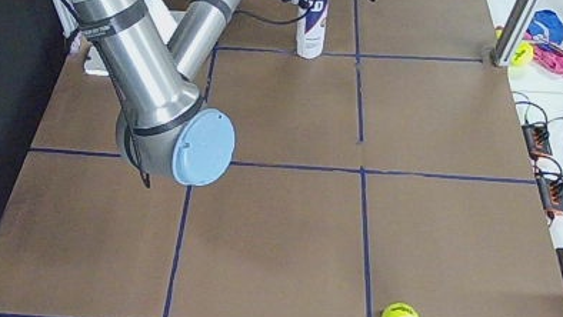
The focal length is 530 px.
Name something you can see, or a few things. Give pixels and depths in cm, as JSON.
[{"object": "blue cloth", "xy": [546, 23], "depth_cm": 168.5}, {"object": "orange black power strip", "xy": [553, 194], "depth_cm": 127.8}]
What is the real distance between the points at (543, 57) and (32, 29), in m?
1.476
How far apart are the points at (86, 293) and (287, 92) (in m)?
0.699
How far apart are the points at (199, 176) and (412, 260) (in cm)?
54.5
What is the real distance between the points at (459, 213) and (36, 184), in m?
0.958
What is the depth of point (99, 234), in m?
1.138
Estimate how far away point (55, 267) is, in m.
1.093
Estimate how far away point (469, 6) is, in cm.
158.6
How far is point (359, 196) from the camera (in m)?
1.194
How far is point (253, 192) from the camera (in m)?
1.200
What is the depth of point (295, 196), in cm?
119.3
